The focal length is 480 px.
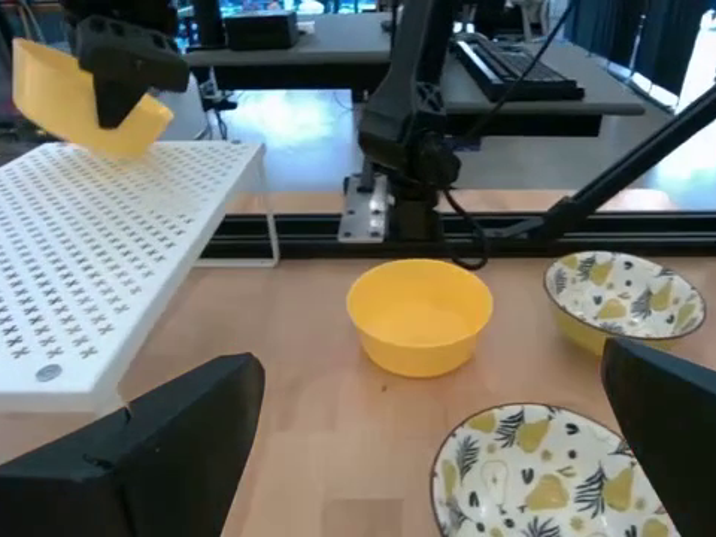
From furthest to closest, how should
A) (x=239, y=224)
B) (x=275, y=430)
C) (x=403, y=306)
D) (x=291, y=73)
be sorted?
(x=291, y=73), (x=239, y=224), (x=403, y=306), (x=275, y=430)

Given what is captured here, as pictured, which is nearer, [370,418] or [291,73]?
[370,418]

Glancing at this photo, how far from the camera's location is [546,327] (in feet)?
1.392

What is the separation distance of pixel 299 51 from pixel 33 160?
0.516 metres

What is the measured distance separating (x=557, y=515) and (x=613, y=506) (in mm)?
32

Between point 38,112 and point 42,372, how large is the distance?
9.48 inches

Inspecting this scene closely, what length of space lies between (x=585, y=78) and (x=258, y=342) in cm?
81.1

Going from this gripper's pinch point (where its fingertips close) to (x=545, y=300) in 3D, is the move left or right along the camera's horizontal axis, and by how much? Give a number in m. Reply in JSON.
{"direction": "right", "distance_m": 0.165}

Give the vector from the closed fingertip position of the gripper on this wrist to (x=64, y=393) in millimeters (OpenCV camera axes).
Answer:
(-137, 31, 96)

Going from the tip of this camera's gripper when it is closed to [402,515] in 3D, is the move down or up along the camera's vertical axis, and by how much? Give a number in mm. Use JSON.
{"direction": "down", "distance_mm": 129}

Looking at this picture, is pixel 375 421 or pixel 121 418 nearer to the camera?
pixel 121 418

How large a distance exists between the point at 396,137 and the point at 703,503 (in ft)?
1.397

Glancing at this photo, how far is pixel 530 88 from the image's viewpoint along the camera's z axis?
807 mm

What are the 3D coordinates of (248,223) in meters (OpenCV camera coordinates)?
(-0.129, -0.054, 0.582)

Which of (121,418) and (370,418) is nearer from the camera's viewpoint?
(121,418)

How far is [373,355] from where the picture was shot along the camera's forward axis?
0.387m

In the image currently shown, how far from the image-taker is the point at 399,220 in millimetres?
538

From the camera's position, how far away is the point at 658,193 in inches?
25.23

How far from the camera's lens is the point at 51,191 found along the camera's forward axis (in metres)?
0.386

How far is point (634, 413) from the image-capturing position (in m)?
0.092

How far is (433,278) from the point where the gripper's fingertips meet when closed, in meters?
0.337

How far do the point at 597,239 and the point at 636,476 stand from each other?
1.059 ft

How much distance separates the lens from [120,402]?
22.5cm

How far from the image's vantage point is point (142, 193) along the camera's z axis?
374 millimetres

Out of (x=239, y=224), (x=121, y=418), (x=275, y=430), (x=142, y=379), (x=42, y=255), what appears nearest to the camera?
(x=121, y=418)

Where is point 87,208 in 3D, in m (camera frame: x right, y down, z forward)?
(-0.196, -0.044, 0.360)

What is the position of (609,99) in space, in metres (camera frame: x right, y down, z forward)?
(0.424, -0.285, 0.789)
